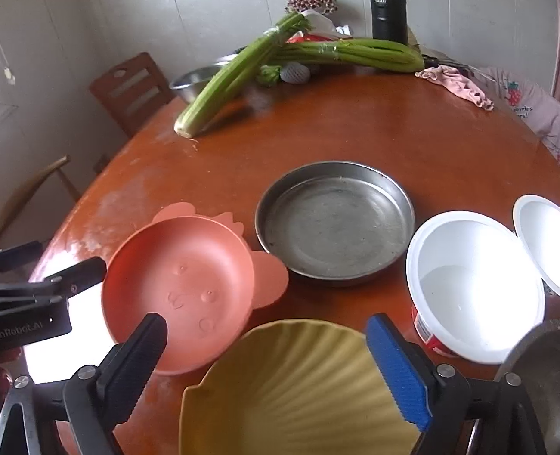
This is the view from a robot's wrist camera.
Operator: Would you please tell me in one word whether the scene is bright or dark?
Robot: Bright
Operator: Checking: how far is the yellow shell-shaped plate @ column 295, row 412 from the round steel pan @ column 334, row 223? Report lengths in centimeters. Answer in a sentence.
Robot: The real-world distance between the yellow shell-shaped plate @ column 295, row 412 and the round steel pan @ column 334, row 223 is approximately 16.2 cm.
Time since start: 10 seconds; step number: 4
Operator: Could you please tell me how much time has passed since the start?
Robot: 10 seconds
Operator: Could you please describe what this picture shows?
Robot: A robot's gripper or hand-held gripper reaches over a brown table holding several bowls and dishes, with long green vegetables and other items towards the back.
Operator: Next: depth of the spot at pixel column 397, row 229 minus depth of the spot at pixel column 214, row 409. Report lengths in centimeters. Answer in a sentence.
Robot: The range offset of the spot at pixel column 397, row 229 beyond the spot at pixel column 214, row 409 is 8.3 cm.
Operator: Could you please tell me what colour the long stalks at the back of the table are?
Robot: The long stalks are green.
